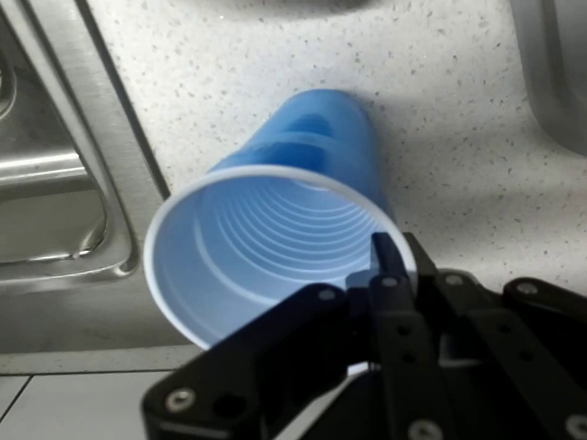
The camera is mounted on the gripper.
What's the z-distance of the sink at (93, 91) from the camera in cm?

25.6

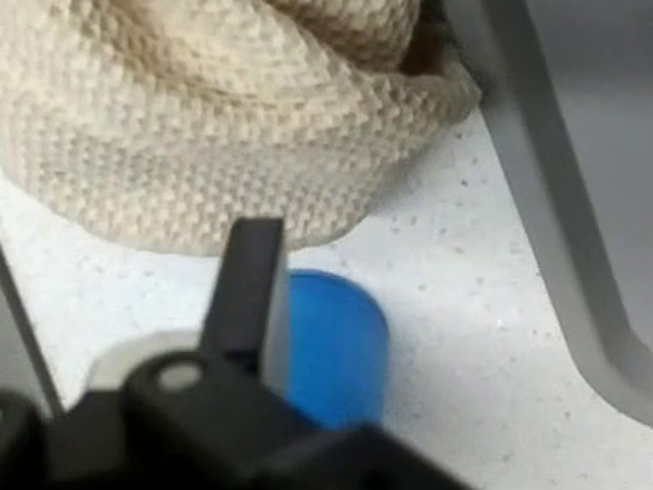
What's the z-distance of point (630, 471) from the camera in cm?

46.7

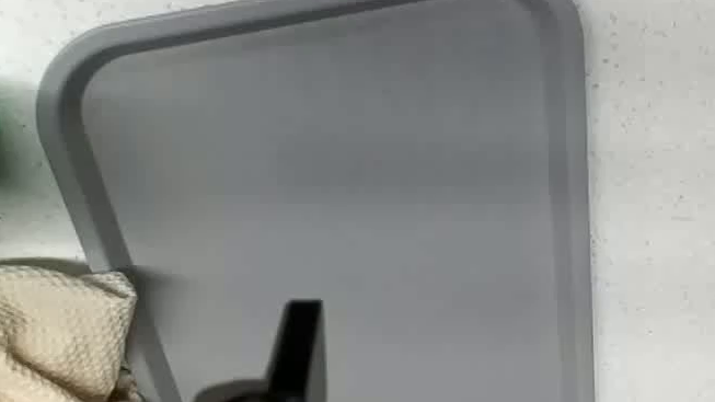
What's the z-distance of point (174, 321) from the camera in cm?

51.9

